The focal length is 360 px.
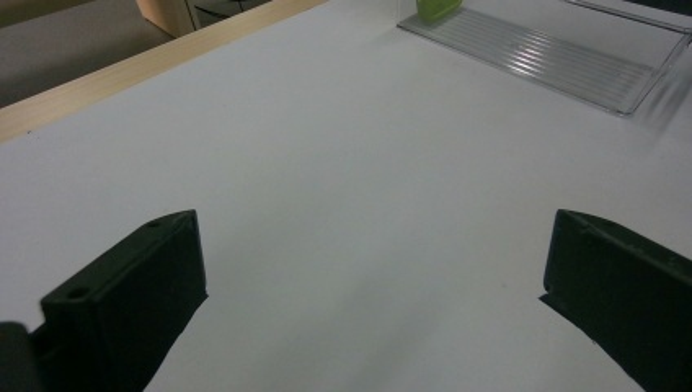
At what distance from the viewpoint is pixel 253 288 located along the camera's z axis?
0.681 feet

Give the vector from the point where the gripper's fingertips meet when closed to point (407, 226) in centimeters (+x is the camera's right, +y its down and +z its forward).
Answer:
(3.1, 1.2, 12.3)

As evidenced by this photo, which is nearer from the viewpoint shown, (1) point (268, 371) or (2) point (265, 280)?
(1) point (268, 371)

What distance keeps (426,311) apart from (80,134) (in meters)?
0.306

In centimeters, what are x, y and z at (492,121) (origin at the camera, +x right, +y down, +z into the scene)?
(12.6, -6.5, 30.5)

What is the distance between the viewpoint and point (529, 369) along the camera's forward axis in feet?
0.591

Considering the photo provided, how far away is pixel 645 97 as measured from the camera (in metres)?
0.309

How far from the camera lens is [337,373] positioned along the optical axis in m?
0.179

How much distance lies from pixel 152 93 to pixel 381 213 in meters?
0.248

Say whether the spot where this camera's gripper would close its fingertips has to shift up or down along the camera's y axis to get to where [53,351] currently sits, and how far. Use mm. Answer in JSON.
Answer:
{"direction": "down", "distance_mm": 17}

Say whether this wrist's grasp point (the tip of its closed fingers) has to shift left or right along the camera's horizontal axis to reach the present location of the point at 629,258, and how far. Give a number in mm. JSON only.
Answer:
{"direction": "right", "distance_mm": 49}

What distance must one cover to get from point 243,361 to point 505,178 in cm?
21.4

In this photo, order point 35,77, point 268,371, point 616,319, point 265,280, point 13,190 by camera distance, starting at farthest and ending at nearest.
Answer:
point 35,77 → point 13,190 → point 265,280 → point 268,371 → point 616,319

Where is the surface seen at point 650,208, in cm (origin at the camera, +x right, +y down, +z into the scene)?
(21.3, 0.8, 24.6)

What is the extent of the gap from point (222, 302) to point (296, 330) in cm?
4.6

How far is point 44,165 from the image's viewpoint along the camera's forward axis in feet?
0.884

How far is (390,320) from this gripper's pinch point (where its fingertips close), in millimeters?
104

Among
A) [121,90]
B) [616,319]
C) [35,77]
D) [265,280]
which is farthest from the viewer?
[35,77]

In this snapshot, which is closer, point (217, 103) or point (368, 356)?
point (368, 356)

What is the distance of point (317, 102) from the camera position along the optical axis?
0.322 metres

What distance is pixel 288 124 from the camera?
30.2 centimetres

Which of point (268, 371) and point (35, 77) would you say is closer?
point (268, 371)

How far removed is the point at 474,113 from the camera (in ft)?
1.022

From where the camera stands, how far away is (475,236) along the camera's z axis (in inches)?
9.13

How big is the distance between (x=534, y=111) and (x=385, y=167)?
153 mm

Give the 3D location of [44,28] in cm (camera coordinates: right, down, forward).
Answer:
(-151.9, -84.6, 177.6)

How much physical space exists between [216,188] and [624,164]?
1.021 ft
